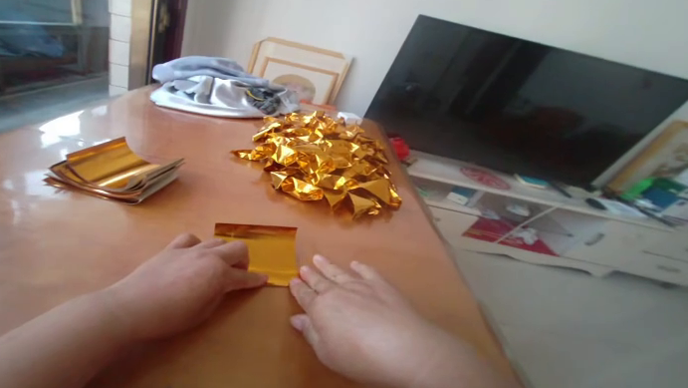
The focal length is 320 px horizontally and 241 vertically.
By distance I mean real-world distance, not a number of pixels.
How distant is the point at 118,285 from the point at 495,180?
1.778 m

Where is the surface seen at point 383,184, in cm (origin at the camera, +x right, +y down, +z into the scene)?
(6.7, -2.7, 60.3)

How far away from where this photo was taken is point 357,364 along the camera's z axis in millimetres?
263

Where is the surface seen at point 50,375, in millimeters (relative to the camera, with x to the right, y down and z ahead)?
(-189, 153, 202)

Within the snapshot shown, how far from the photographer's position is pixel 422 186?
1.651 meters

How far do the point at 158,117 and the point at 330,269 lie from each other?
139.1 centimetres

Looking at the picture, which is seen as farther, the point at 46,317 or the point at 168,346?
the point at 168,346

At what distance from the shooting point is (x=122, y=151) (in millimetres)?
456

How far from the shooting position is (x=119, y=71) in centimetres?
122.3

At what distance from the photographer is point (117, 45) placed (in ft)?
3.776

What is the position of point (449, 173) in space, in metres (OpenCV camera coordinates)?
(0.492, -0.146, 1.650)

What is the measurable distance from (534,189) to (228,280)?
1843 mm

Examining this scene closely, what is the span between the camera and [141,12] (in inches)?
40.04

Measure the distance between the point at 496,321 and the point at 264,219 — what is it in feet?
7.283

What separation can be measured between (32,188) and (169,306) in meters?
0.336

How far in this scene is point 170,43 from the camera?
1.126 m

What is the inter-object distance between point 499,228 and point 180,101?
1936 mm

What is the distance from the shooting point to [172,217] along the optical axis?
414 millimetres

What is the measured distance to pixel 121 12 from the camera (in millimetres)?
1045
